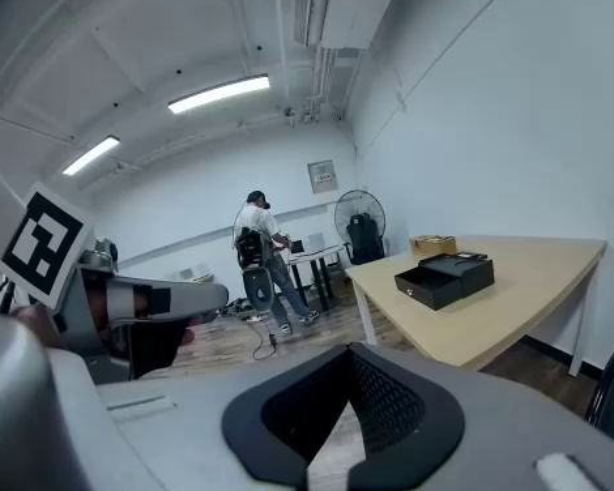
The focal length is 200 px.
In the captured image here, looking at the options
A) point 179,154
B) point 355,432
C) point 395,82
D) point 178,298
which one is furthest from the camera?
point 179,154

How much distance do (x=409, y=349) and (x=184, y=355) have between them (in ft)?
8.287

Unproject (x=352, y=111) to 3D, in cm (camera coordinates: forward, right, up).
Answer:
(292.9, 67.2, 229.1)

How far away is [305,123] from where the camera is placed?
3.336 m

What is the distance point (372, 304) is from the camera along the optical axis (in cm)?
217.6

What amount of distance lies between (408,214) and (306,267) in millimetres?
1914

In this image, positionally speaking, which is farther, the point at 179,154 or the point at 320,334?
the point at 179,154

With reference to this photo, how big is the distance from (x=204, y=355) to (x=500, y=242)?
2.921 meters

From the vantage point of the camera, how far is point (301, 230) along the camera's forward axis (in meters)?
3.474

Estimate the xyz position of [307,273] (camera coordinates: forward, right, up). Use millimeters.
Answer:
(3392, 4, -481)

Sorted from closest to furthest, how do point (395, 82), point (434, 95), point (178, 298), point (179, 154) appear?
point (178, 298)
point (434, 95)
point (395, 82)
point (179, 154)

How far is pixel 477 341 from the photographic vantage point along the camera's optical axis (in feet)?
0.904

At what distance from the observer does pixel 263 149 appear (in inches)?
132.48

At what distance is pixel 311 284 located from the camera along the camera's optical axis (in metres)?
3.322

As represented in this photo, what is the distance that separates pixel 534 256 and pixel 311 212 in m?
3.174

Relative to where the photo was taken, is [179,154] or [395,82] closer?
[395,82]

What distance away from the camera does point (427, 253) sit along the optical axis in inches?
38.37

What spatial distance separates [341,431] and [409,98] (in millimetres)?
2611

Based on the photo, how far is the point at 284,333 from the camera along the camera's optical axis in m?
2.149

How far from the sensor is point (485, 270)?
434 mm

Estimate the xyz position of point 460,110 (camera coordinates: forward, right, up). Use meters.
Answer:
(0.931, 0.995, 0.958)

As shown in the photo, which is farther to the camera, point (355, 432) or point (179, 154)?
point (179, 154)

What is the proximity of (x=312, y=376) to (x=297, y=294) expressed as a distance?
2.224m
